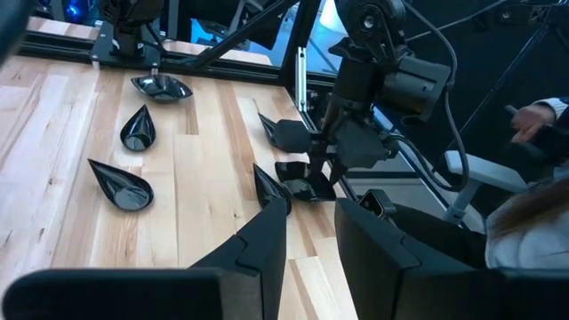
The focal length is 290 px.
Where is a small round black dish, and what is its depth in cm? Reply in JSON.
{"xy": [161, 87], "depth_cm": 54.1}
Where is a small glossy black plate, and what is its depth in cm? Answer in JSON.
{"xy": [127, 190], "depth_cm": 36.4}
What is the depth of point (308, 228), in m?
0.420
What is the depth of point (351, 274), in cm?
8.8
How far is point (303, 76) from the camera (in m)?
0.679
